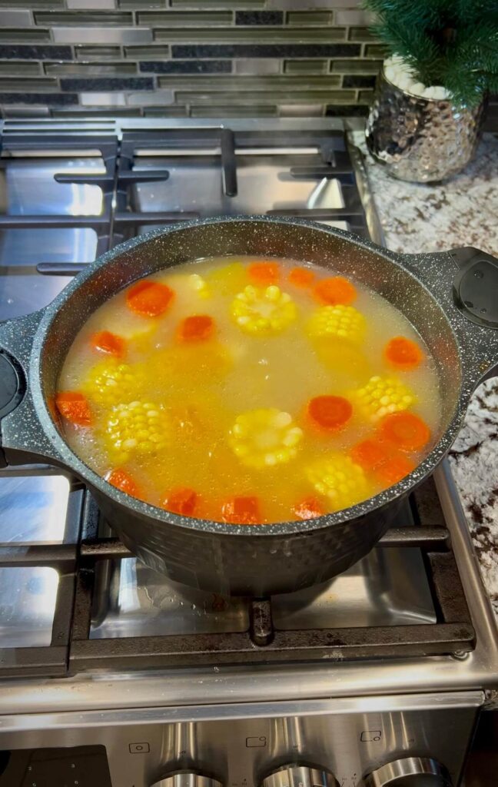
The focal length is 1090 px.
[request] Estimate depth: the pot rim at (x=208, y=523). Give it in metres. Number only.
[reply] 0.646
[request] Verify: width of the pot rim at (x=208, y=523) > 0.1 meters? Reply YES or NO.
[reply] YES
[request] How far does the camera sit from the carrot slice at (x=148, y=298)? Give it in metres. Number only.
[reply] 0.855
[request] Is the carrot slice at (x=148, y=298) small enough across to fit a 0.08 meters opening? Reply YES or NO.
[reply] YES
